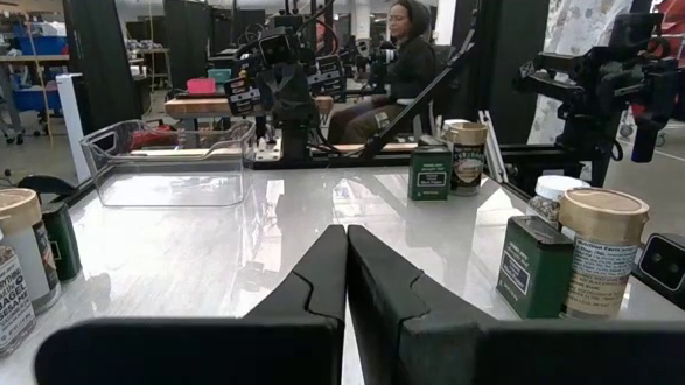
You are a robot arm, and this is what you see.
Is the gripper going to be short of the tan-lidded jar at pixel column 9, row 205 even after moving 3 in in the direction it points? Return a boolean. true
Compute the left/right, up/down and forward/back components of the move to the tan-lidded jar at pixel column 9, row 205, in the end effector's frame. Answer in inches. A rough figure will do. 11 to the left / 3 down / 8 forward
